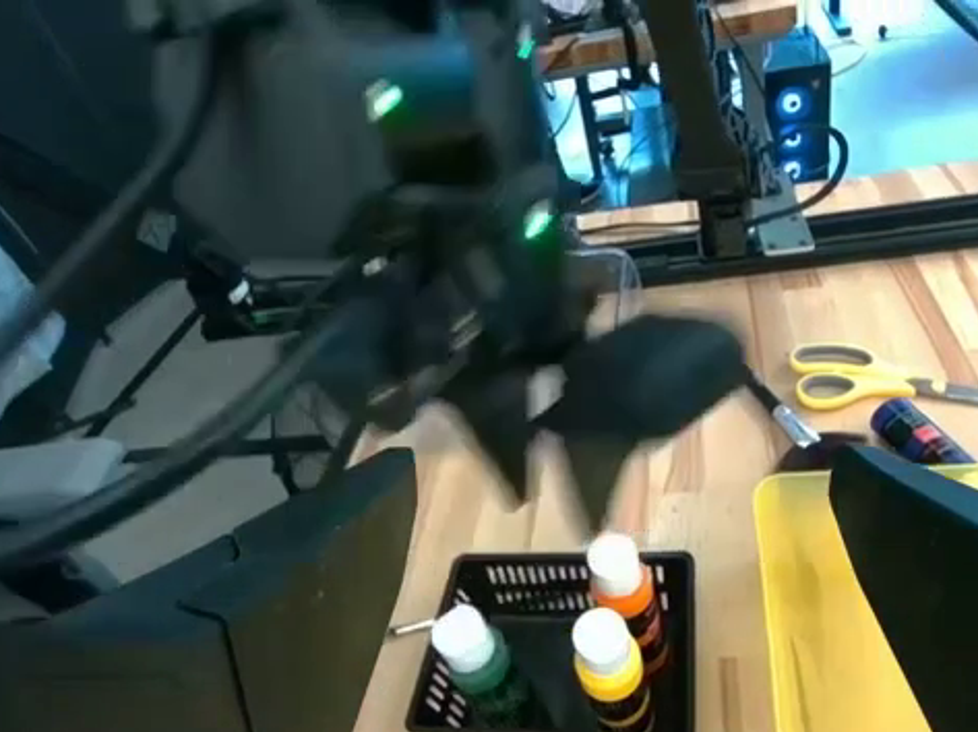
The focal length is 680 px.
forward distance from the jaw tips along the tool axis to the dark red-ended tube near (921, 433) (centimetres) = 32.4
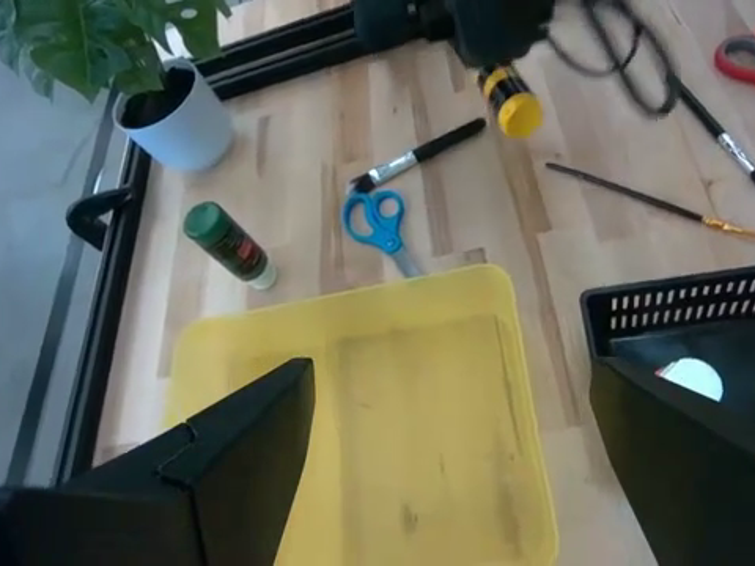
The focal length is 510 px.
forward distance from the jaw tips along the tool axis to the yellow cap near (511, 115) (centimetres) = 31.3
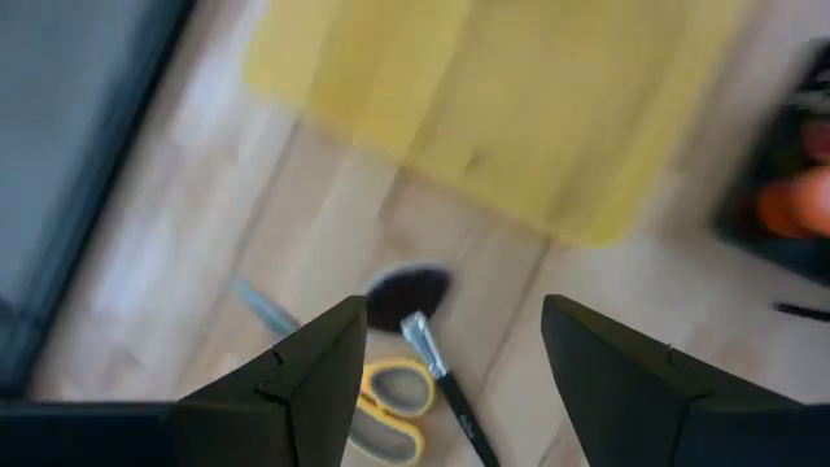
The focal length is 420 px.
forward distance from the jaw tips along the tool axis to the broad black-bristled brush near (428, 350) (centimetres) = 15.2
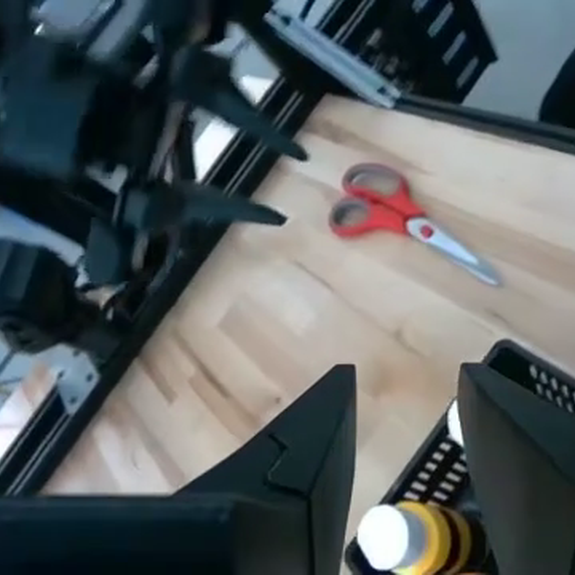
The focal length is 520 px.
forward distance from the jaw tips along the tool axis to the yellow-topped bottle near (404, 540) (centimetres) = 7.9
